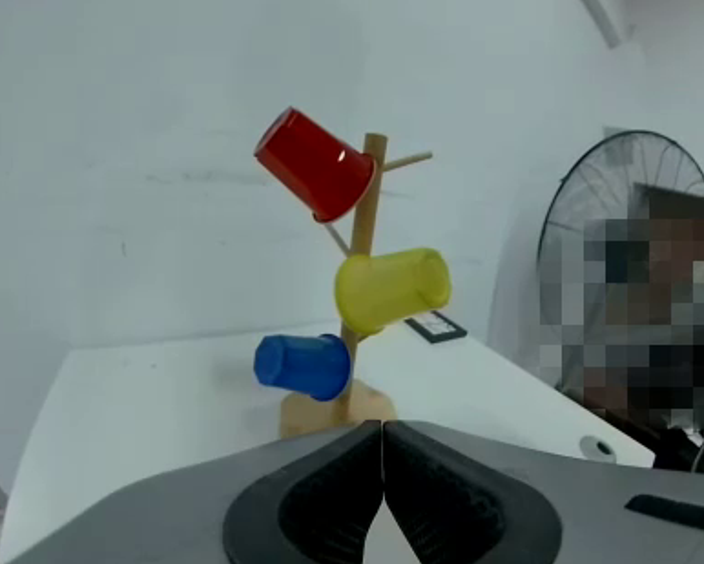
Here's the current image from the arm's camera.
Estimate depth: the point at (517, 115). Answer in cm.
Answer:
67.6 cm.
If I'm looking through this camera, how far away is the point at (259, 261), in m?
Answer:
0.498 m.
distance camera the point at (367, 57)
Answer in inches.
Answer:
17.7 in.
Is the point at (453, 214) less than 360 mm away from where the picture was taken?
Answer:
No.
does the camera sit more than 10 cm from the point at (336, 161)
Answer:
Yes.
